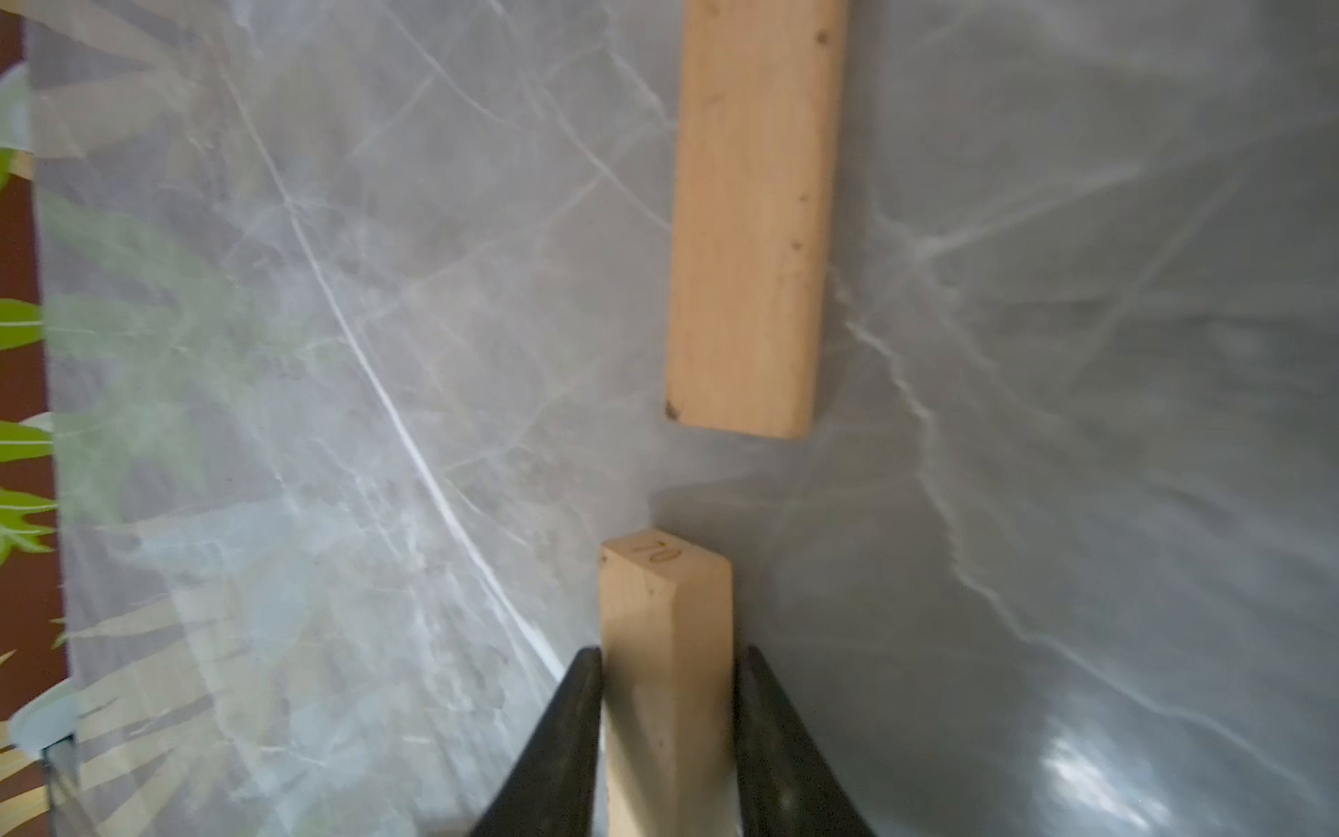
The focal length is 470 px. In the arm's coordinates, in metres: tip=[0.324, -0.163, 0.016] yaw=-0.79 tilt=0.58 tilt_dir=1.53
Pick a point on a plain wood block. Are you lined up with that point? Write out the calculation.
Plain wood block: pixel (662, 601)
Going straight down, the gripper lands at: (667, 678)
Gap right in the picture ≈ 0.005 m
Gap up in the picture ≈ 0.021 m
Picture right, in the arm's axes = (cos(yaw), sin(yaw)) = (cos(-0.79), sin(-0.79)) = (0.704, -0.710)
Picture up, in the arm's axes = (-sin(yaw), cos(yaw)) = (0.710, 0.704)
Move = gap right * picture right + gap up * picture up = 0.005 * (0.704, -0.710) + 0.021 * (0.710, 0.704) = (0.018, 0.011) m
Goal = tip + move = (0.324, -0.163) + (0.018, 0.011) = (0.342, -0.152) m
Length of the move = sqrt(0.018^2 + 0.011^2) = 0.021 m
Lined up (within 0.02 m)? 0.021 >= 0.02, so no
